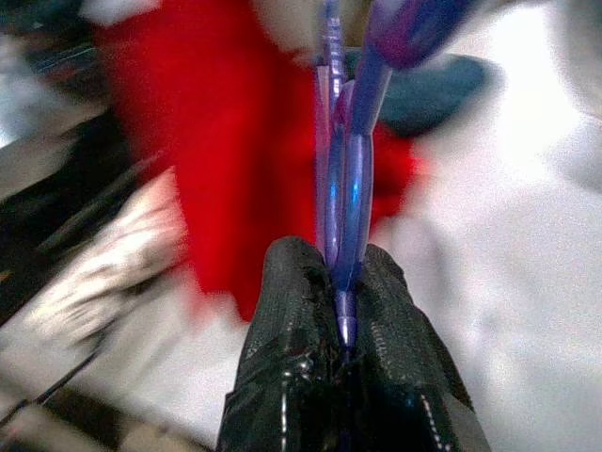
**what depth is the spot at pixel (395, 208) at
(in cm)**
34.5

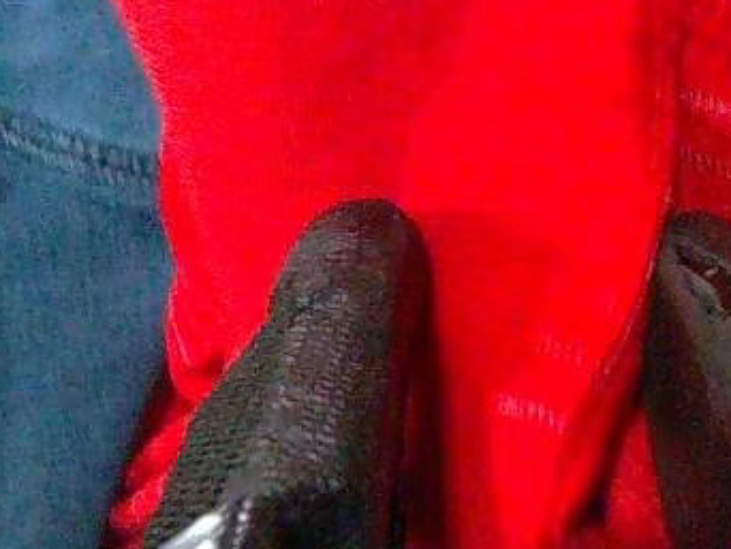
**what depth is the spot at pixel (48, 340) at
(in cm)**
24.4

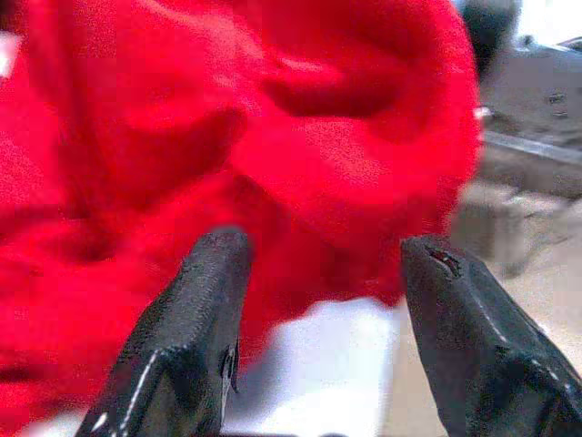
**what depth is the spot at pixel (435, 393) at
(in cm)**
7.7

